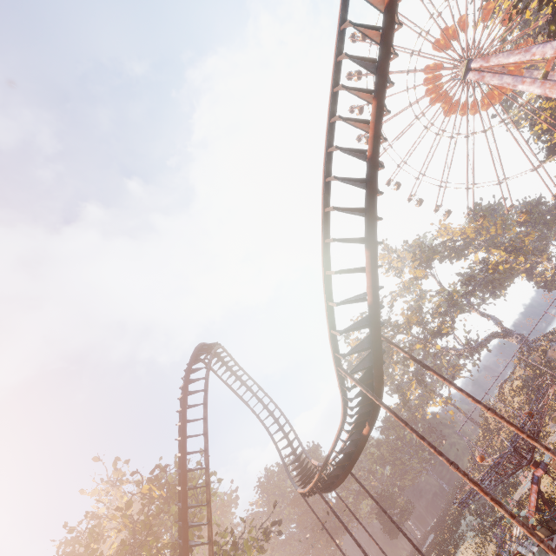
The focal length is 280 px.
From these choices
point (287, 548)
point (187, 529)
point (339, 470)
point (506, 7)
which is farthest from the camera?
point (287, 548)

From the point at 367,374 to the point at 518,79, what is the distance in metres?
43.9

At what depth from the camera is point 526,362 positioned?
1550 inches

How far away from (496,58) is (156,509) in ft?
191

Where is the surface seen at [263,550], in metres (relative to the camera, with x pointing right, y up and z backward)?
(-1.15, -21.83, -22.28)

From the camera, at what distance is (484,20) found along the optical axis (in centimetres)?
3584

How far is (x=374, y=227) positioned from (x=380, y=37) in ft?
18.7

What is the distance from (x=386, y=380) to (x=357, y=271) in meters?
77.4

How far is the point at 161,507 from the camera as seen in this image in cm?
2094

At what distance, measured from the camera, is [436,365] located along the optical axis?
219 feet

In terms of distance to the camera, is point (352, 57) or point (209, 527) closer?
point (352, 57)

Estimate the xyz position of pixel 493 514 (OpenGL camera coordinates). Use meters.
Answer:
(22.05, -24.18, -28.39)

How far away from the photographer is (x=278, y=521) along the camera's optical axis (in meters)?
22.4

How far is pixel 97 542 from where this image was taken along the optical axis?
21.7 metres

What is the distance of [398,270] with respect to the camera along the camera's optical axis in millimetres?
62156

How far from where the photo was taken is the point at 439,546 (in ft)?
111

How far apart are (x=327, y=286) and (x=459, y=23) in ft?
168

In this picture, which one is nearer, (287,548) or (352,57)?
(352,57)

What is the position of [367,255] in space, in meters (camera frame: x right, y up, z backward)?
(2.70, 0.66, -8.34)

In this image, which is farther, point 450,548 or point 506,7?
point 506,7

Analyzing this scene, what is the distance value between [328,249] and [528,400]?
45537mm

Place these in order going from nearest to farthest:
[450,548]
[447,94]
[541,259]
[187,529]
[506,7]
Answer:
[187,529]
[450,548]
[447,94]
[506,7]
[541,259]

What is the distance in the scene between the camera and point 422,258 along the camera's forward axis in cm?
6069
